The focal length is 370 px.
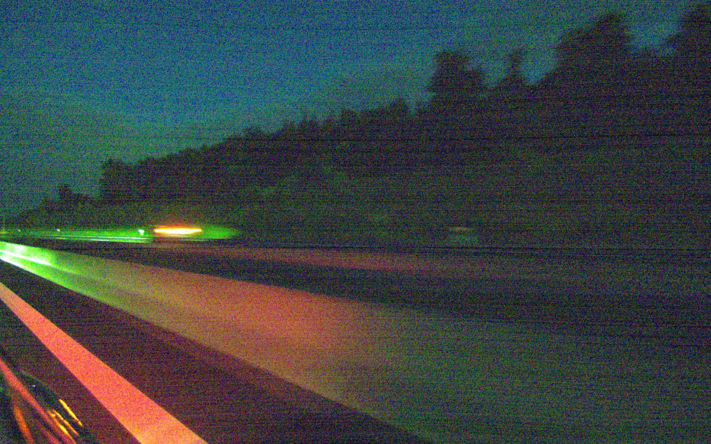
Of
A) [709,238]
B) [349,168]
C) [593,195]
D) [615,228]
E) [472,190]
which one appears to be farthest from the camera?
[349,168]

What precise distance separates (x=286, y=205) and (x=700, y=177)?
122ft

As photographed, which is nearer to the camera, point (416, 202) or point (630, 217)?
point (630, 217)

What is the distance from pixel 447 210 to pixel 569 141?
28.0 metres

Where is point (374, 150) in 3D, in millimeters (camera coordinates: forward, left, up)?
(64467, -4289, 11990)

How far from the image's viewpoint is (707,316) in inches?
111

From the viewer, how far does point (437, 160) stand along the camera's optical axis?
5897 centimetres

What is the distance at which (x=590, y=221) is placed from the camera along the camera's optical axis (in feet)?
69.4

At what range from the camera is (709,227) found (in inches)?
696

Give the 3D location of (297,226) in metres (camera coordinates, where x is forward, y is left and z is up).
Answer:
(37.43, 5.37, -0.56)

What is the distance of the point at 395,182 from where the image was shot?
3859cm

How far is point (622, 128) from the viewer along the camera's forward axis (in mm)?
43620

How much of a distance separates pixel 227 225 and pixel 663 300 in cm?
4775

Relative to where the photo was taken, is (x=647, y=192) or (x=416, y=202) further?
(x=416, y=202)

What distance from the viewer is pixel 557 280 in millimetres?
3606

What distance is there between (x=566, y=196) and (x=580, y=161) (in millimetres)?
5263

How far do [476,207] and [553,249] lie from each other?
962 cm

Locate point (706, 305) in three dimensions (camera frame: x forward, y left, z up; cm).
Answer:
(294, -284, -66)

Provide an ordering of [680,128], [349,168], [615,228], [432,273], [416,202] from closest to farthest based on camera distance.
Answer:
[432,273]
[615,228]
[416,202]
[680,128]
[349,168]

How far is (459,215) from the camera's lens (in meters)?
27.5

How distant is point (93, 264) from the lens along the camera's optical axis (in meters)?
8.39

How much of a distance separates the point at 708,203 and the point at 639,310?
74.8 ft

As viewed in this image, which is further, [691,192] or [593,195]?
[593,195]
